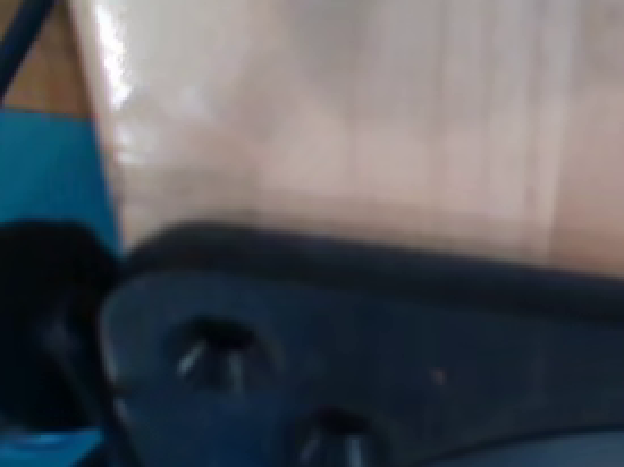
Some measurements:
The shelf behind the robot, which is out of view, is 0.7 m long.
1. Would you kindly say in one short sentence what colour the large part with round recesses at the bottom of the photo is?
It is dark, close to black or navy blue.
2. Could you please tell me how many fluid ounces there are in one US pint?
16 US fluid ounces
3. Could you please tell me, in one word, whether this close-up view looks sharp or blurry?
Blurry
4. Range to the point at (x=325, y=388) (mm)? No need to be exact. Answer in a sentence.
Relative to the camera, the point at (x=325, y=388) sits at a depth of 148 millimetres.
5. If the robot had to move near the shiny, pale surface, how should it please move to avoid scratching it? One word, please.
Gently
6. So how far away from us is the spot at (x=613, y=1) in this picture (mm)? No need to be exact. Answer in a sentence.
The distance between the lens and the spot at (x=613, y=1) is 115 millimetres.
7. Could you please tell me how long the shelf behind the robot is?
The shelf is 0.7 m long.
